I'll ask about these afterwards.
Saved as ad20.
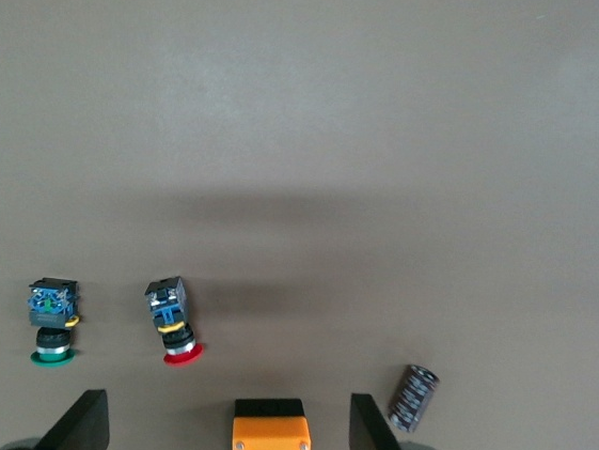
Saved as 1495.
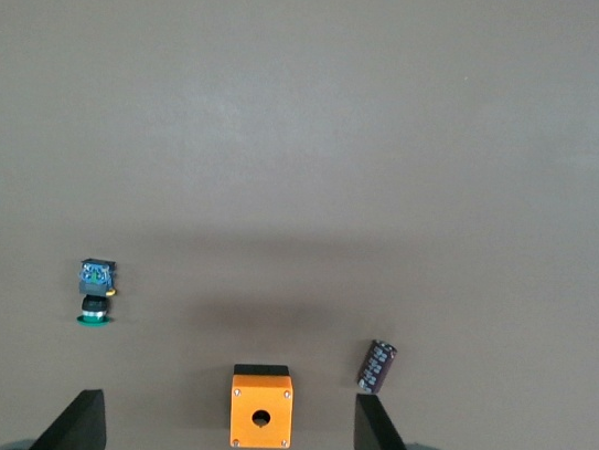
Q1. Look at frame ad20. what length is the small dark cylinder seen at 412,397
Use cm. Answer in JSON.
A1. {"value_cm": 6.7}

